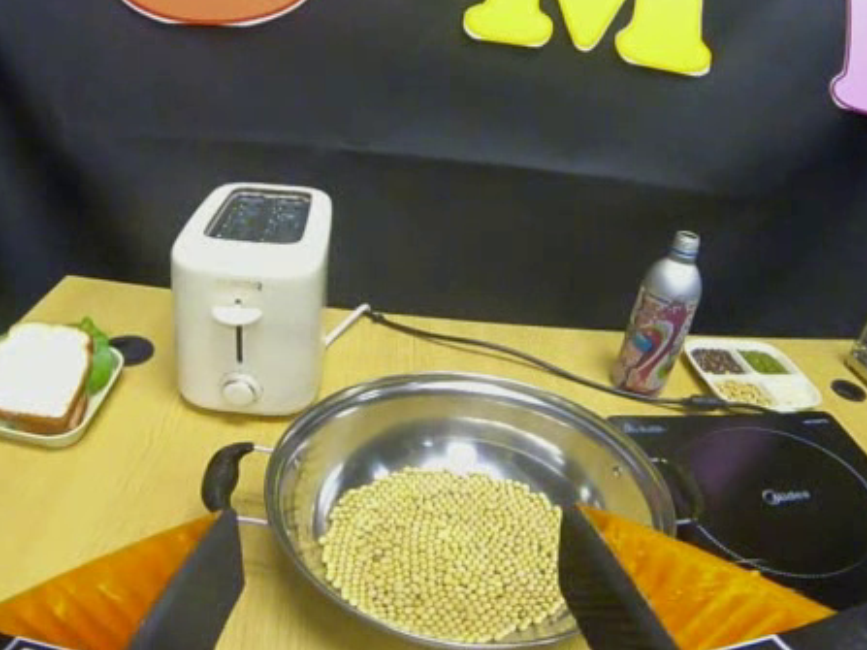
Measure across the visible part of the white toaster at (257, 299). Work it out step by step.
Physical span: about 11.4 cm
Endpoints: (172, 292), (325, 305)
Span in the image = sqrt((325 - 172)^2 + (305 - 292)^2) = 154 px
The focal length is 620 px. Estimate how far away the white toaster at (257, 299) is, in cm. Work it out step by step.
Distance from the camera = focal length * physical span / span in the image = 620 * 11.4 / 154 = 45.9 cm
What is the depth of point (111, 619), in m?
0.09
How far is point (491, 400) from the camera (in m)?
0.44
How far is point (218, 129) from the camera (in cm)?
68.6
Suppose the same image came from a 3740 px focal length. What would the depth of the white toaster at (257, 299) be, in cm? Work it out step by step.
Distance from the camera = focal length * physical span / span in the image = 3740 * 11.4 / 154 = 276.9 cm
